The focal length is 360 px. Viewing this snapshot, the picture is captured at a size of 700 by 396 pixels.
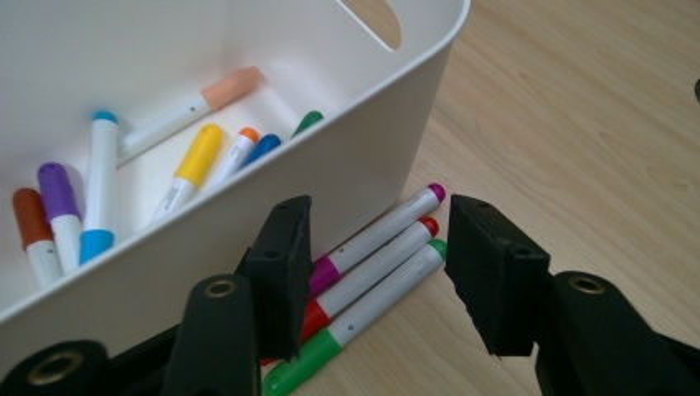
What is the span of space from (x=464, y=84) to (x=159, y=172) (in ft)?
0.791

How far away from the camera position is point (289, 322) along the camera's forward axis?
0.243 ft

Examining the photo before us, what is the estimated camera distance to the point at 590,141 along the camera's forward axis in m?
0.266

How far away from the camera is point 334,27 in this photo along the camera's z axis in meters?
0.215

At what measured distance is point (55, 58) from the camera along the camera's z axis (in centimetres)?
20.6

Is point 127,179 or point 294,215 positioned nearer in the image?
point 294,215

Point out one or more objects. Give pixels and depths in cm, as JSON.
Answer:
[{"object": "white bin", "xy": [364, 157], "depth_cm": 13.5}]

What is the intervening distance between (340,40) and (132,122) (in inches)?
6.42

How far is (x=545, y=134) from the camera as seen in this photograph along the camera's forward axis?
0.880 feet

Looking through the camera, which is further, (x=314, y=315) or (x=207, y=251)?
(x=314, y=315)

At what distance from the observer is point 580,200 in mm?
247

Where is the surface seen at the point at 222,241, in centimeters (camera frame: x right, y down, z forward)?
(-4.1, 1.4, 11.6)

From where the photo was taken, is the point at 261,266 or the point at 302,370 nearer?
the point at 261,266

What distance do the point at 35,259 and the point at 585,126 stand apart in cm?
38.3

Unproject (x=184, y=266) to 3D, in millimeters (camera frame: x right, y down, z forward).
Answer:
(-52, 22, 112)

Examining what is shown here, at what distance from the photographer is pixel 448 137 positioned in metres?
0.268

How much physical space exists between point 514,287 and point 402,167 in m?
0.107

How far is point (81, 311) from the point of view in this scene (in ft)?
0.283
